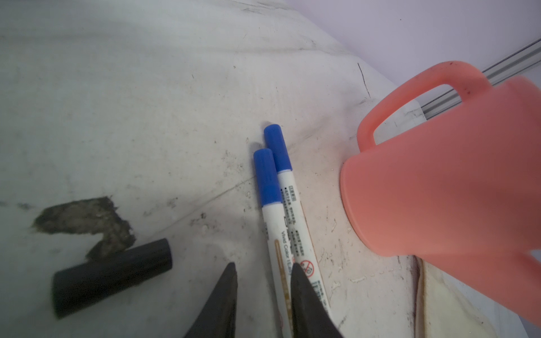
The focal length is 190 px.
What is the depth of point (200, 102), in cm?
12.7
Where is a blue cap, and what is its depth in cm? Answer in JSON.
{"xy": [275, 141], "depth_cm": 13.5}
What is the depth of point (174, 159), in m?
0.105
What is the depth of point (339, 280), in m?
0.137
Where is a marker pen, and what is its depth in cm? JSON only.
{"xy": [279, 243], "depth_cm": 10.8}
